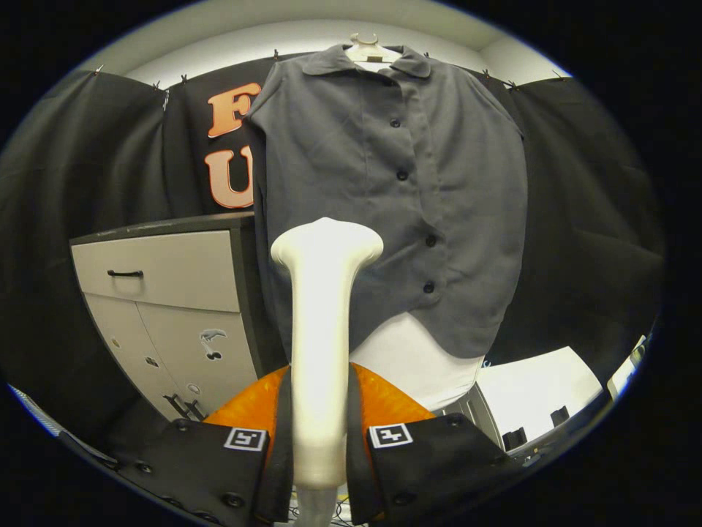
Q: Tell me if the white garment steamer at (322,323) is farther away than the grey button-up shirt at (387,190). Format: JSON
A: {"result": false}
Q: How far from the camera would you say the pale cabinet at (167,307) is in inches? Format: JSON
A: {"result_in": 13.6}
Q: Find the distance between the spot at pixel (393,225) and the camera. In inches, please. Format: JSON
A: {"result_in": 12.4}
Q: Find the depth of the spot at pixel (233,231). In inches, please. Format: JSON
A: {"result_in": 11.9}
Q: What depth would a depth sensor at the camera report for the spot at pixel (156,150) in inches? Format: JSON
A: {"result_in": 30.2}
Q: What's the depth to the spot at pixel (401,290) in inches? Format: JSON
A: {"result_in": 13.2}
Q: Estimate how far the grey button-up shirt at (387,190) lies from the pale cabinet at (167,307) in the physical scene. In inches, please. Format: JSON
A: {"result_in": 17.4}
